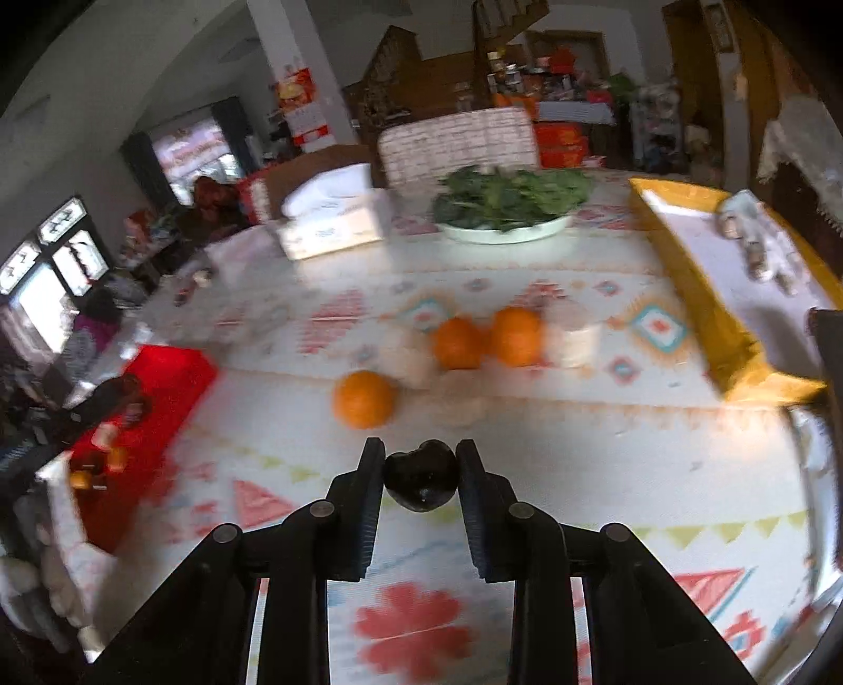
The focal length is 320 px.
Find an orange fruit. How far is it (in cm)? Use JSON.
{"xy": [364, 395], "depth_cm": 17.8}
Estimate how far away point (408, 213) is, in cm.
44.7
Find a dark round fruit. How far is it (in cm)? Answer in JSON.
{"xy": [420, 479], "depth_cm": 10.4}
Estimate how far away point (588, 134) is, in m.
2.182
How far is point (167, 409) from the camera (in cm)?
23.0
